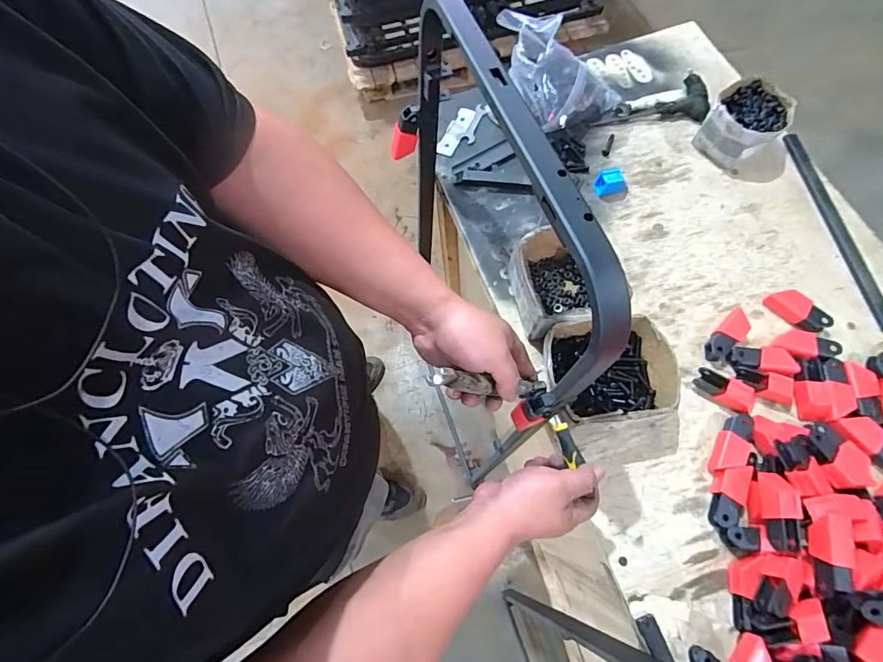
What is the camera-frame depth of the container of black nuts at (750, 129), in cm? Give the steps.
Edges: (778, 88), (727, 173)
Real span across the view ~ 17.0 cm
Apparent span = sqrt((778 - 727)**2 + (173 - 88)**2) = 99 px
Focal length ~ 440 px
Distance from the camera = focal length * real span / apparent span = 440 * 17.0 / 99 = 75.6 cm
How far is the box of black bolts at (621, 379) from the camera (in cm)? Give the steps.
Edges: (542, 372), (678, 372)
Real span across the view ~ 18.9 cm
Apparent span = 678 - 542 = 136 px
Distance from the camera = focal length * real span / apparent span = 440 * 18.9 / 136 = 61.1 cm
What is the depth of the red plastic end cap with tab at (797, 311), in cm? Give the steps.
Edges: (771, 293), (824, 329)
Real span across the view ~ 9.6 cm
Apparent span = sqrt((824 - 771)**2 + (329 - 293)**2) = 64 px
Distance from the camera = focal length * real span / apparent span = 440 * 9.6 / 64 = 66.0 cm
